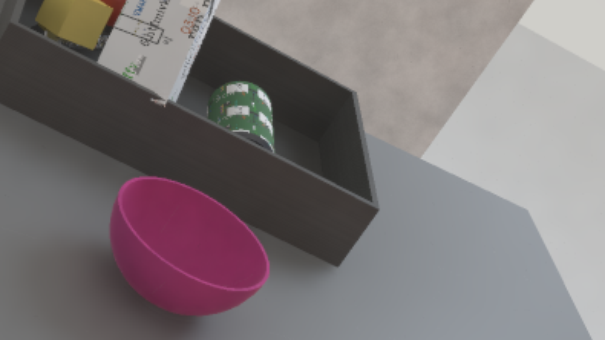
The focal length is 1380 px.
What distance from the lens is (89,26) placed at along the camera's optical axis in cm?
133.7

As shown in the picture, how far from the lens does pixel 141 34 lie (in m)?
1.272

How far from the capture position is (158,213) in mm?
1167

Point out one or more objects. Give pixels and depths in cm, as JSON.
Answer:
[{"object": "cube", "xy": [74, 14], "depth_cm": 132.1}, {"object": "bowl", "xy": [187, 245], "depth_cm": 117.6}]

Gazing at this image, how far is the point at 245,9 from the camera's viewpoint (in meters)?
1.948

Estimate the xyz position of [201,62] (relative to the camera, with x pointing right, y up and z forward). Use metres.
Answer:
(-0.109, 0.117, 1.505)

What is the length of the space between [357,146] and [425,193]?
0.214 metres

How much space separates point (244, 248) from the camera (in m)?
1.166

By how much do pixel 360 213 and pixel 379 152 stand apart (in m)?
0.341

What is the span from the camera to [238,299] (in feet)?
3.563

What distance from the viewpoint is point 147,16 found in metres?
1.282

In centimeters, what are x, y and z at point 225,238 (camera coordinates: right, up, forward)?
(-6.5, -5.8, 117.6)

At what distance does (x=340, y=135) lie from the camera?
1.498 m
